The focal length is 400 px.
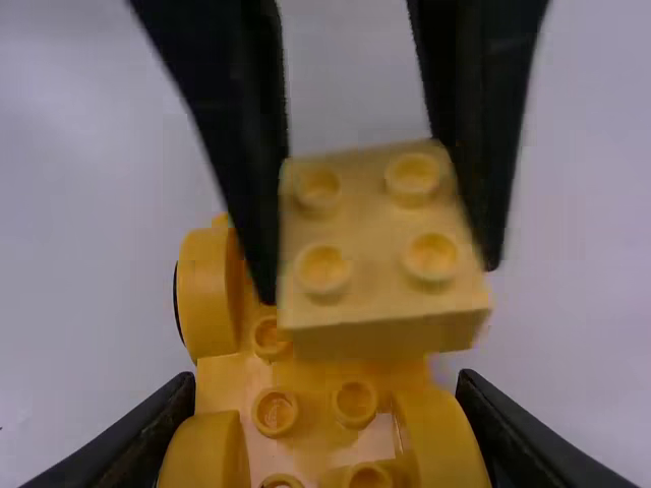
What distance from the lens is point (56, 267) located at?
0.13 m

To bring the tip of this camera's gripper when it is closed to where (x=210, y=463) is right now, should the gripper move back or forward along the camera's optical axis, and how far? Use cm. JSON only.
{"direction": "back", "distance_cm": 2.6}

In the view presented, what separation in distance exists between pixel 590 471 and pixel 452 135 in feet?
0.19

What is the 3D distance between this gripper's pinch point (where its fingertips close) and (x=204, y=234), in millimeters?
49

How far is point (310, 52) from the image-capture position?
0.19 meters

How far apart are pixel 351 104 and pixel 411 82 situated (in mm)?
30

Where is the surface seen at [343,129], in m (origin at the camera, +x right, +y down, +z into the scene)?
(0.007, -0.047, 0.159)

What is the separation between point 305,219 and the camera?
0.07 metres

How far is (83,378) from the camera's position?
109mm

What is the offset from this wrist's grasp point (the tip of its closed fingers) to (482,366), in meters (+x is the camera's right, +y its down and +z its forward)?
(0.041, -0.004, 0.010)

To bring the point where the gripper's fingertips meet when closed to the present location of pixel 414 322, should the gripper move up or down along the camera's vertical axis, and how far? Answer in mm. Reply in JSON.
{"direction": "up", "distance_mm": 23}

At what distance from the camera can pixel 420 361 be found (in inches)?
3.43

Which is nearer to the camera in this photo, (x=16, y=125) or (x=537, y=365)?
(x=537, y=365)

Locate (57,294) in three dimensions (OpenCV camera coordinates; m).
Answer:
(-0.084, 0.014, 0.124)

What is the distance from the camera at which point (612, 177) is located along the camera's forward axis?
13.9 cm

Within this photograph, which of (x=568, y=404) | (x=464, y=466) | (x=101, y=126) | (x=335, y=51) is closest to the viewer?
(x=464, y=466)

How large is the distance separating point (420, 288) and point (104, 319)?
98mm

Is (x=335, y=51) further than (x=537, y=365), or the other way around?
(x=335, y=51)

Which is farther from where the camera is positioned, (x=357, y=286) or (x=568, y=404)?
(x=568, y=404)

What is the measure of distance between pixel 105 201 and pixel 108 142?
0.03 metres

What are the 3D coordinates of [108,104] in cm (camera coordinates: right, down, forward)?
(-9.7, -6.4, 17.6)

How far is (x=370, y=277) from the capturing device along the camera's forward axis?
68 mm

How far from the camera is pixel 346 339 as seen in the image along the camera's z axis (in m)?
0.07

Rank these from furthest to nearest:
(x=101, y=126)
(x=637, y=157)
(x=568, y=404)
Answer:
(x=101, y=126)
(x=637, y=157)
(x=568, y=404)

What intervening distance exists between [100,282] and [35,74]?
135 mm

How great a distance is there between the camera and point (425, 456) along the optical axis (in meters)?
0.07

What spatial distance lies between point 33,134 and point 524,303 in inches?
7.83
